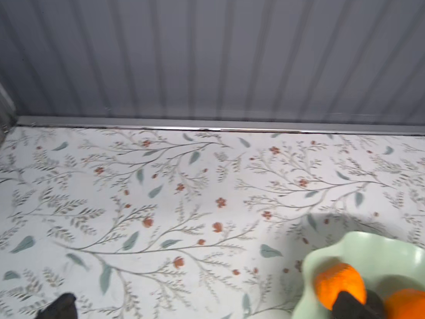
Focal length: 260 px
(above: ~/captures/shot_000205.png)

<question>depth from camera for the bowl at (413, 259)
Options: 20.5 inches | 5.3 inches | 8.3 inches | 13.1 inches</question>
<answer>13.1 inches</answer>
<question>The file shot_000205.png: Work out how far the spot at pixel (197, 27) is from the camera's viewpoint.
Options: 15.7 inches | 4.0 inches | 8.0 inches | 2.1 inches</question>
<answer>15.7 inches</answer>
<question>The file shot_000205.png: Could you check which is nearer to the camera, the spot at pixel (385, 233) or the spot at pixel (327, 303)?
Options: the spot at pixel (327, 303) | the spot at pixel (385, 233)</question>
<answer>the spot at pixel (327, 303)</answer>
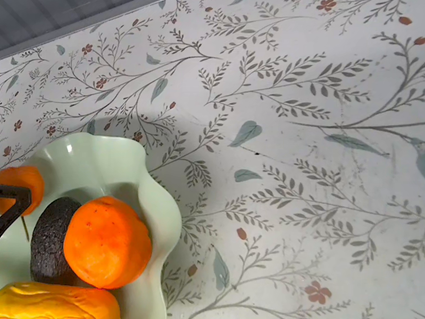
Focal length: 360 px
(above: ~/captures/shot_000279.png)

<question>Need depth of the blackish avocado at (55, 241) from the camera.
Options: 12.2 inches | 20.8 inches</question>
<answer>12.2 inches</answer>
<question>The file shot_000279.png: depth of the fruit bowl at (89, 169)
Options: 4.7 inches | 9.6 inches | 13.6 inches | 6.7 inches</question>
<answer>13.6 inches</answer>
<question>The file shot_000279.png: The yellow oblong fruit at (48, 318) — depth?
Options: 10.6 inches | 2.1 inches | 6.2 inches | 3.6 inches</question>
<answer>10.6 inches</answer>
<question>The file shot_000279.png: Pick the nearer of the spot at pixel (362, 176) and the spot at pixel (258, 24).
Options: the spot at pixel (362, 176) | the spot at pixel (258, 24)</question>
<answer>the spot at pixel (362, 176)</answer>
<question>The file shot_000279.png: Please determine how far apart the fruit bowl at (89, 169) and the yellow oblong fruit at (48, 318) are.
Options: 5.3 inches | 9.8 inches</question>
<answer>5.3 inches</answer>
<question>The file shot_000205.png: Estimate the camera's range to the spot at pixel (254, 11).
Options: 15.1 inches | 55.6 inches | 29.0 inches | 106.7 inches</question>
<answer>15.1 inches</answer>
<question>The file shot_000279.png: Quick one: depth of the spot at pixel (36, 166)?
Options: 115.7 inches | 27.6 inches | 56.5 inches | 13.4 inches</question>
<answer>13.4 inches</answer>
